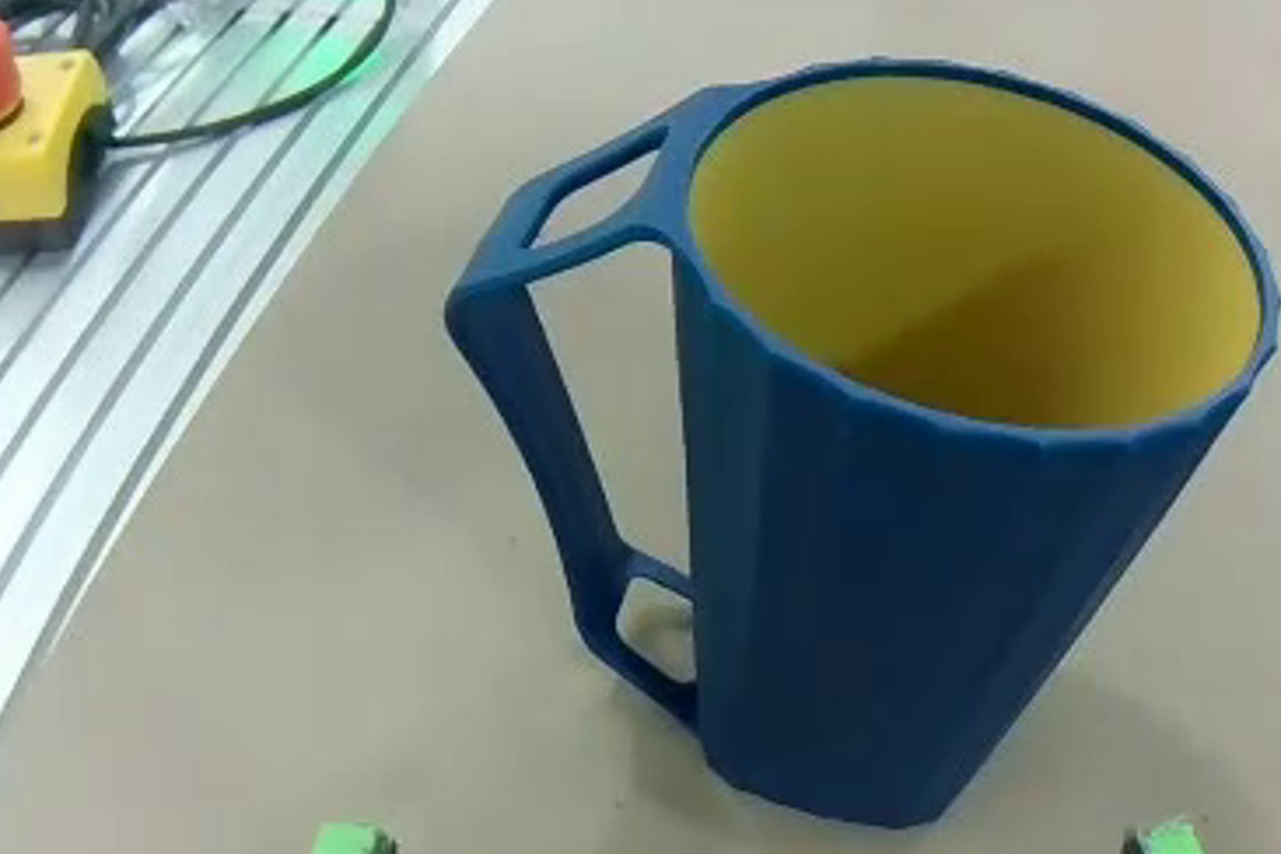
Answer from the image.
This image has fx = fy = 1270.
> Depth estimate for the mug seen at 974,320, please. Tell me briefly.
Somewhere near 201 millimetres.
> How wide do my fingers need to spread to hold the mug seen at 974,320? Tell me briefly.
That'd be about 97 millimetres.
